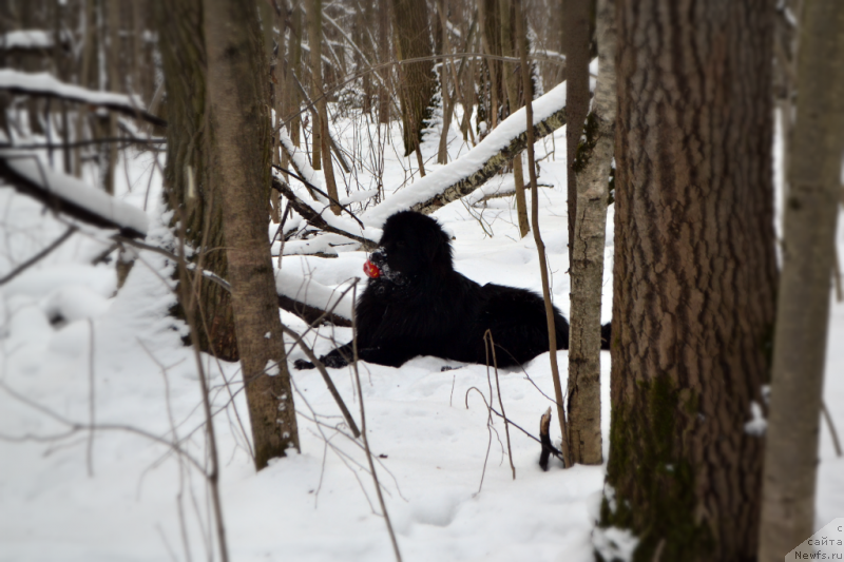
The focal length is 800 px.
the snow-covered log at column 476, row 160 range from camera	4.0 m
